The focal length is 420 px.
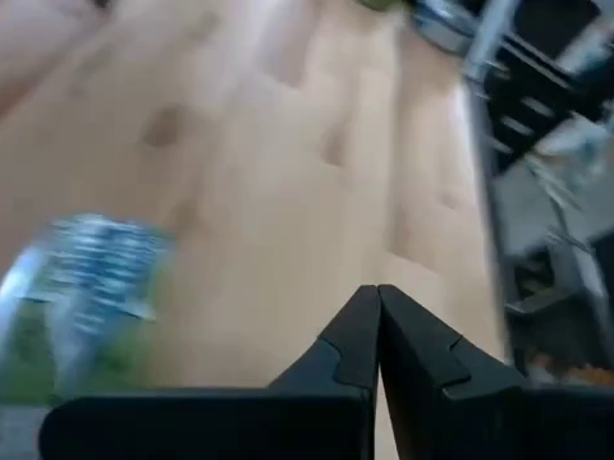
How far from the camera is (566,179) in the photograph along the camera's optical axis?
8.194ft

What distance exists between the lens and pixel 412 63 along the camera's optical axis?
450 millimetres

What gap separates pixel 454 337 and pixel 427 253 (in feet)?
0.738

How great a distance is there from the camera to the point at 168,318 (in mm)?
192

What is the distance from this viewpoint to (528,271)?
0.897 ft

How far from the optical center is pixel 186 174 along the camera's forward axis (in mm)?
241

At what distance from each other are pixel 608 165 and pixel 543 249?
2.697 metres

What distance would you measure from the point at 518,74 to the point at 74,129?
593mm

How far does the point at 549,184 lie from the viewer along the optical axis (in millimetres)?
2475

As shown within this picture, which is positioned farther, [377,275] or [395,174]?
[395,174]

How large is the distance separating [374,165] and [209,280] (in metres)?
0.165

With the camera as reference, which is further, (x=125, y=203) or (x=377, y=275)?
(x=377, y=275)

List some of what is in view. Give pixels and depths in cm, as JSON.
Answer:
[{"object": "green-labelled tin", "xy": [72, 318], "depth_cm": 10.1}]

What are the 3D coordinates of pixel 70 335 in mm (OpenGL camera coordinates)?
(-54, -24, -99)

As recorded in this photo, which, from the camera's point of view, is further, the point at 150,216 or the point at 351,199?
the point at 351,199

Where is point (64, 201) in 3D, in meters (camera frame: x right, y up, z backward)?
(-0.113, 0.013, -0.203)

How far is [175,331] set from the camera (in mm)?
190

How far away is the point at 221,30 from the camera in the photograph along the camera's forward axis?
33.1 cm
